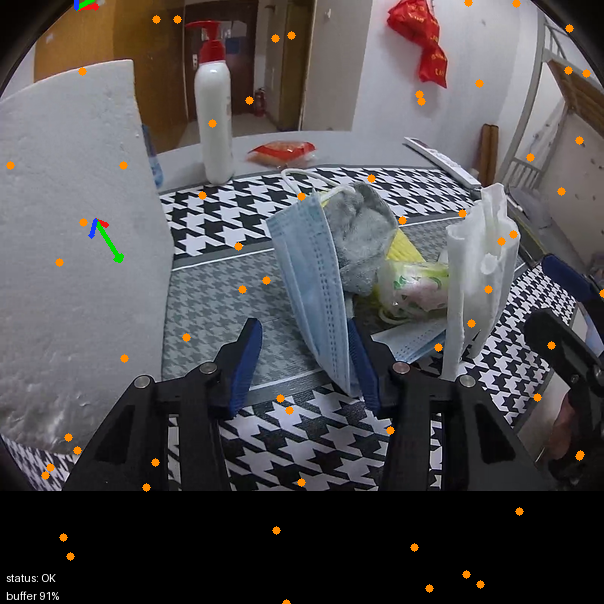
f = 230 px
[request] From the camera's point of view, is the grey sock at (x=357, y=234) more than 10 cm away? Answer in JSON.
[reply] {"estimate": true}
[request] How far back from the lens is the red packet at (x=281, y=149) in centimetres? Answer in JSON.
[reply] {"estimate_cm": 28.0}
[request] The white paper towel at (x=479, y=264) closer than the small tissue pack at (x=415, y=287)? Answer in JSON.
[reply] {"estimate": true}
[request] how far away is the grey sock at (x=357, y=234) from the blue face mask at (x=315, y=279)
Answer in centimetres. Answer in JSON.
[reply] {"estimate_cm": 5.1}
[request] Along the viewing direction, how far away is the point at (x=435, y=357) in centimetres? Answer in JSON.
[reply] {"estimate_cm": 13.7}
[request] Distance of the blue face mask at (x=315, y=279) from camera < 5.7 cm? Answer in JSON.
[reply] {"estimate": false}
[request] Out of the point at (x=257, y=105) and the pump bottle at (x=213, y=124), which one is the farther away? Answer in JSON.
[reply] {"estimate": "point at (x=257, y=105)"}
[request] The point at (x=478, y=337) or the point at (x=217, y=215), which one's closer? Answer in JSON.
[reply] {"estimate": "point at (x=478, y=337)"}
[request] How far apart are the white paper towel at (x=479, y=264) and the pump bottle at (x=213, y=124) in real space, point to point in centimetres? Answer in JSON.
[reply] {"estimate_cm": 25.0}
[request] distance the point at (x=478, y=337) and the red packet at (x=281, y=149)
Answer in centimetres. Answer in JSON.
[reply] {"estimate_cm": 29.4}
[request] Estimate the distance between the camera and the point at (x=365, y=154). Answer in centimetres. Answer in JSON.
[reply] {"estimate_cm": 34.8}
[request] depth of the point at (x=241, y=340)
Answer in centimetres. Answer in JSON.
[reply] {"estimate_cm": 9.5}
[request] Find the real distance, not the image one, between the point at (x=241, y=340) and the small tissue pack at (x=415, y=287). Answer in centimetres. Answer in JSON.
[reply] {"estimate_cm": 9.4}
